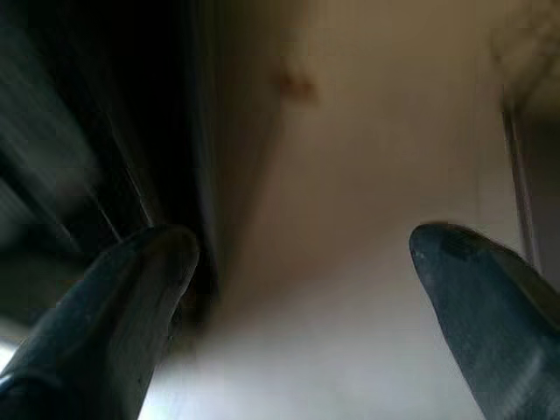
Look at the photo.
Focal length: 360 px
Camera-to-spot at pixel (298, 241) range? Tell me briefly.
About 34.8 inches.

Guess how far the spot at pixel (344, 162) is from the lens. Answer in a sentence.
I'd estimate 33.0 inches.

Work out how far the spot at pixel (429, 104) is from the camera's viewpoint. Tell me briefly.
About 31.6 inches.

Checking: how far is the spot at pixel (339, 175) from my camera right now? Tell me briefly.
33.4 inches from the camera.

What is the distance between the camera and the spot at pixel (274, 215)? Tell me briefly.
Maybe 34.5 inches.

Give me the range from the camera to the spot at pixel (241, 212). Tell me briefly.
Close to 35.0 inches.

